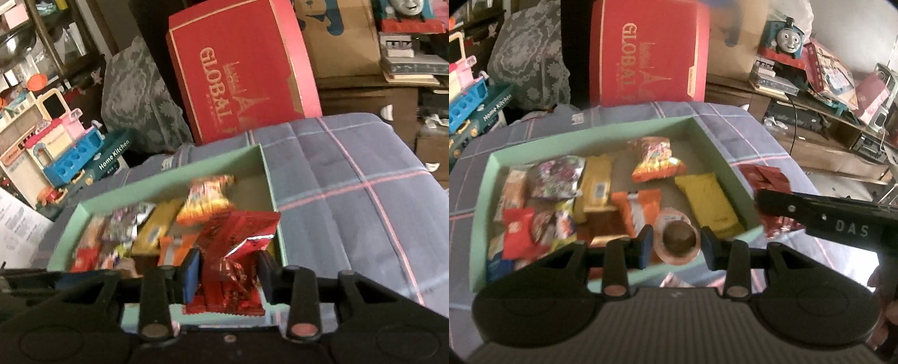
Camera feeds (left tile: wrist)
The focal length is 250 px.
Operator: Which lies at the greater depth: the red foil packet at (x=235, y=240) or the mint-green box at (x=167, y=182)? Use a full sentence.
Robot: Looking at the red foil packet at (x=235, y=240) and the mint-green box at (x=167, y=182), the one further back is the mint-green box.
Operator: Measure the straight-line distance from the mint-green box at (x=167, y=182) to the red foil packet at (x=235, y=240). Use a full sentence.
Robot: A string stretched from the mint-green box at (x=167, y=182) to the red foil packet at (x=235, y=240) would measure 31.3 cm.
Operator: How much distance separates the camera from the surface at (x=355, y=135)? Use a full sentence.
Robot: The distance between the lens and the surface at (x=355, y=135) is 42.4 cm.
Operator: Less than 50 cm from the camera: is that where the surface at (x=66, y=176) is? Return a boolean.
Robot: false
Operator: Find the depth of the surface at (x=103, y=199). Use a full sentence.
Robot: The surface at (x=103, y=199) appears at a camera distance of 45.7 cm.
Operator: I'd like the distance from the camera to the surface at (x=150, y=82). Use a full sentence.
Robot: The surface at (x=150, y=82) sits 97.2 cm from the camera.
